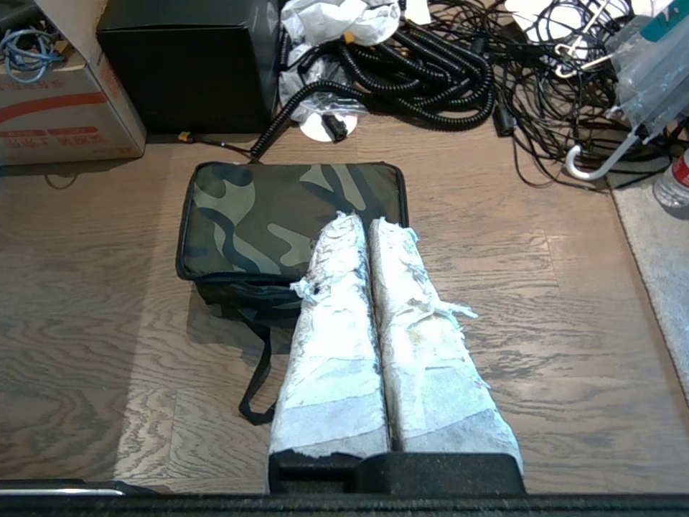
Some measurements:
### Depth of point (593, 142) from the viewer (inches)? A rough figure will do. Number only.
35

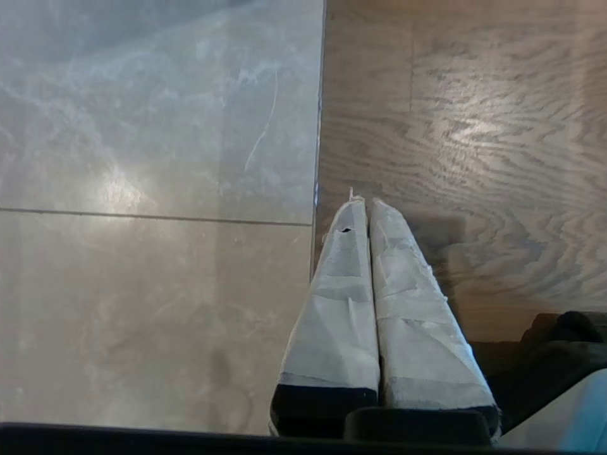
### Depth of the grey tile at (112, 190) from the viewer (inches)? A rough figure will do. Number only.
24

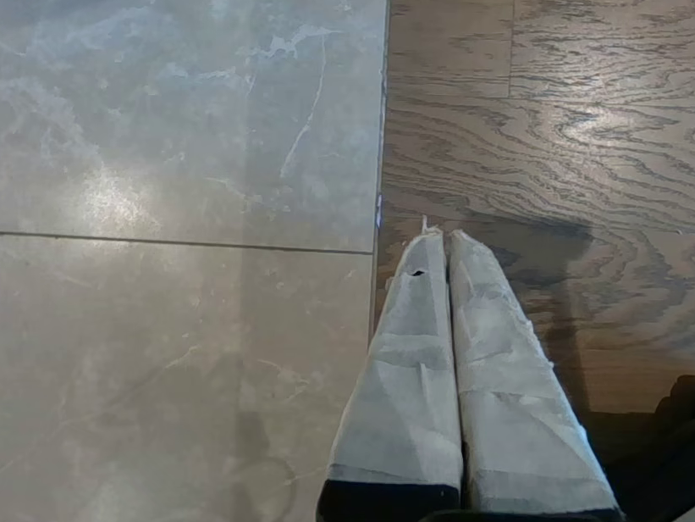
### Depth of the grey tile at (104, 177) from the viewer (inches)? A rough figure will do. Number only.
24

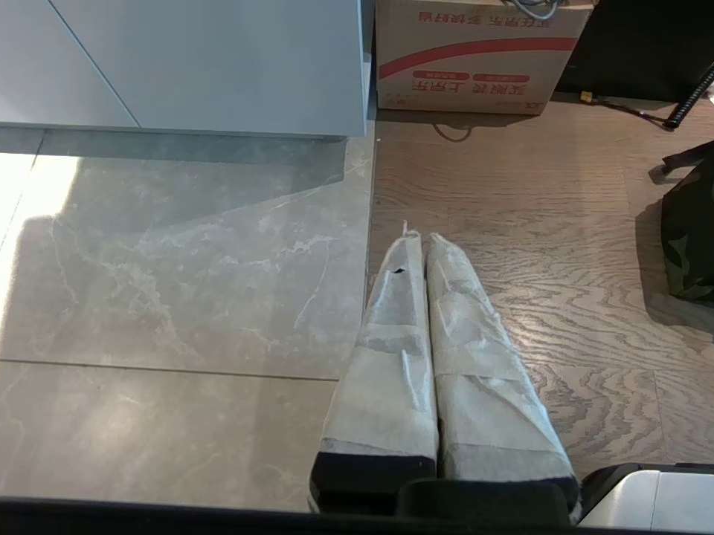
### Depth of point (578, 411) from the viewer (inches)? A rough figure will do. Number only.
26

